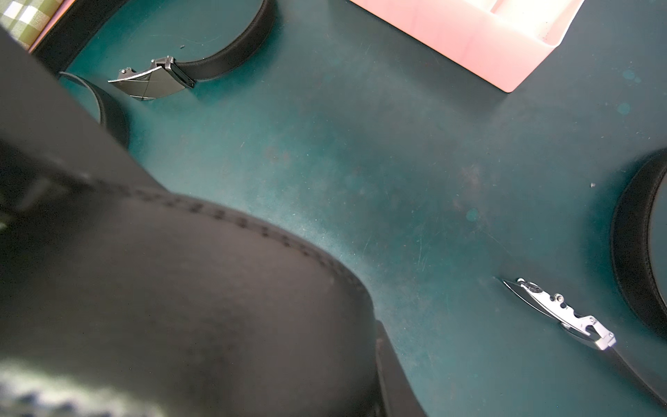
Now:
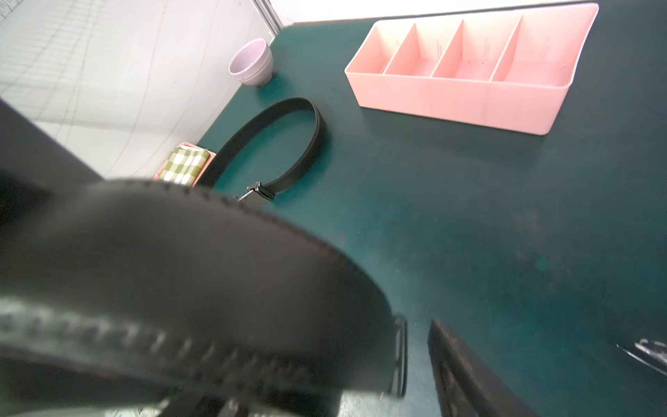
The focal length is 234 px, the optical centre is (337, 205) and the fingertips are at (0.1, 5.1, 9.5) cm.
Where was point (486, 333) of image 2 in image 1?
[413, 266]
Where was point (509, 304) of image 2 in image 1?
[437, 245]
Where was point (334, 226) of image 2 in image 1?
[278, 141]
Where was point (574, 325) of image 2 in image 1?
[480, 264]
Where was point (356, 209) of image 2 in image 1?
[307, 127]
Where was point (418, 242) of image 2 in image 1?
[369, 177]
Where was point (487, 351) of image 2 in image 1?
[411, 280]
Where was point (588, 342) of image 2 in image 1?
[484, 277]
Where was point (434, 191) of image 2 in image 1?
[395, 126]
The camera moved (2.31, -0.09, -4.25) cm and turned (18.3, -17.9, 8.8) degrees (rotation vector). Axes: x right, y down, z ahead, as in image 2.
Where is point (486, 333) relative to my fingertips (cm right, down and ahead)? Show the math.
Same point in image 1: (413, 266)
Lens distortion: small
Corrected for the turn = (413, 266) rotated by (-18.3, 17.9, -8.8) degrees = (549, 355)
Disparity in x = 549 - 486 = 63 px
Pixels from centre = 549 - 337 = 212 px
Depth = (focal length · move right - pixels from centre · move ahead) / disparity = (234 · 2.31 - 212 · (-4.25)) / 63 = (540.54 - (-901)) / 63 = 1441.54 / 63 = 22.9 cm
Right of the camera ≈ 14.6 cm
Down from the camera ≈ 11.7 cm
Offset = (right, down, depth) - fingertips = (14.6, 11.7, 22.9) - (0.1, 5.1, 9.5) = (14.5, 6.6, 13.4) cm
Is that point where the fingertips would close? no
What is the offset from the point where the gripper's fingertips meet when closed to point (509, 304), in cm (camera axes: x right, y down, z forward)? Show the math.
Same point in image 1: (437, 245)
Lens distortion: small
Corrected for the turn = (437, 245) rotated by (-18.3, 17.9, -8.8) degrees = (576, 321)
Disparity in x = 576 - 509 = 67 px
Pixels from centre = 576 - 337 = 239 px
Depth = (focal length · move right - pixels from centre · move ahead) / disparity = (234 · 2.31 - 239 · (-4.25)) / 67 = (540.54 - (-1015.75)) / 67 = 1556.29 / 67 = 23.2 cm
Right of the camera ≈ 17.0 cm
Down from the camera ≈ 9.3 cm
Offset = (right, down, depth) - fingertips = (17.0, 9.3, 23.2) - (0.1, 5.1, 9.5) = (16.9, 4.2, 13.7) cm
Is that point where the fingertips would close? no
